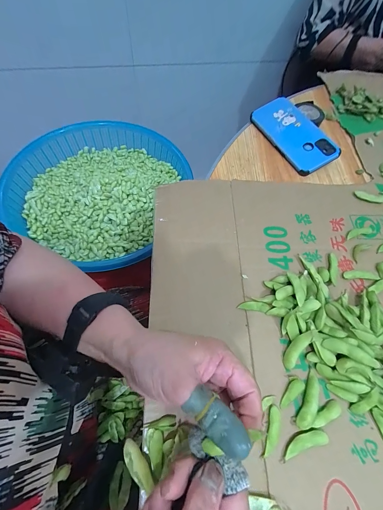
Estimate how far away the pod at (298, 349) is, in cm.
26.0
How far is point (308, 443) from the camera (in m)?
0.226
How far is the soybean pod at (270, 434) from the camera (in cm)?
23.2
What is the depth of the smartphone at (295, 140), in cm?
42.5
